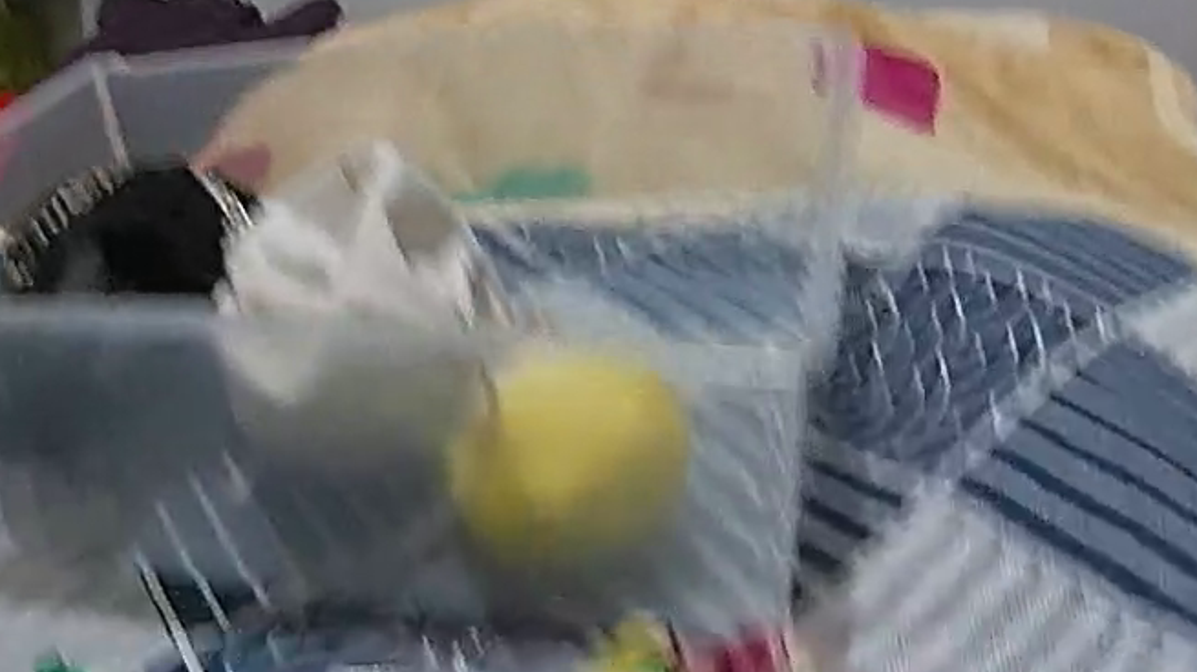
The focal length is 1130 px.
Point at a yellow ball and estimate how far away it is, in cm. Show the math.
Location: (569, 466)
Edge pixels: (450, 458), (688, 458)
Size in the image = 688 - 450 = 238 px
Physical size: about 4.2 cm
Distance from the camera = focal length * physical size / size in the image = 1130 * 4.2 / 238 = 19.9 cm
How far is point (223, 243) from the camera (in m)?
0.249
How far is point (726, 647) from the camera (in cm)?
15.2
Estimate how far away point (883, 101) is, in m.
0.729
